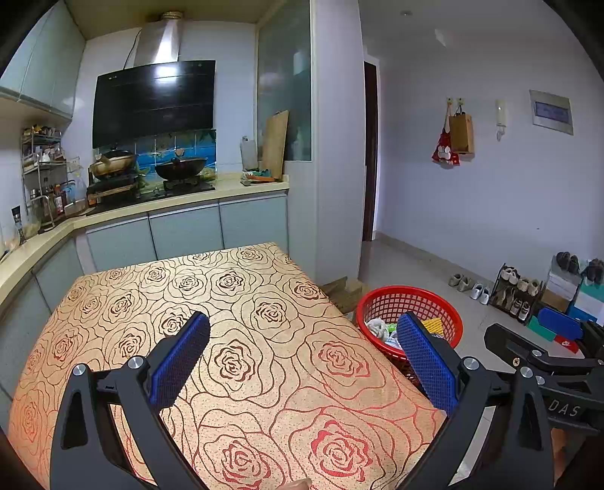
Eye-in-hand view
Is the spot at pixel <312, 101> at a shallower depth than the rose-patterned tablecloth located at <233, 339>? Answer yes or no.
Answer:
no
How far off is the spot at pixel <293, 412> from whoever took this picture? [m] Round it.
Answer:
Its depth is about 0.22 metres.
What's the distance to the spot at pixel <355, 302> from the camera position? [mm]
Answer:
Somewhere near 1216 millimetres.
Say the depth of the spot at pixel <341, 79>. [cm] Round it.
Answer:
88 centimetres from the camera.
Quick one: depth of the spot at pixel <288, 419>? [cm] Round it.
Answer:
21 centimetres, roughly.
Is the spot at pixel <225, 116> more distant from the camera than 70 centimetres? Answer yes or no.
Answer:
yes
